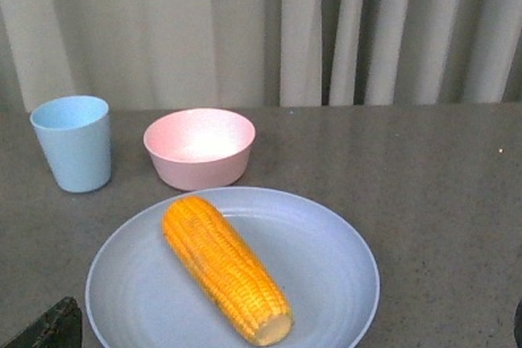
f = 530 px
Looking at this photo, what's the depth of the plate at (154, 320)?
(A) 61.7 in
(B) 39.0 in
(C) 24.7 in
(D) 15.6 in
(D)
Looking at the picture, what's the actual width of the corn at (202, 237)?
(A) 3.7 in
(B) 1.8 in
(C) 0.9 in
(B)
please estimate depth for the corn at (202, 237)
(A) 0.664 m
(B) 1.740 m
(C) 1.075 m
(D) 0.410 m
(D)
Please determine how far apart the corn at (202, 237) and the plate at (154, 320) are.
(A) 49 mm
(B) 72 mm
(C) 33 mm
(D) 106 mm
(B)
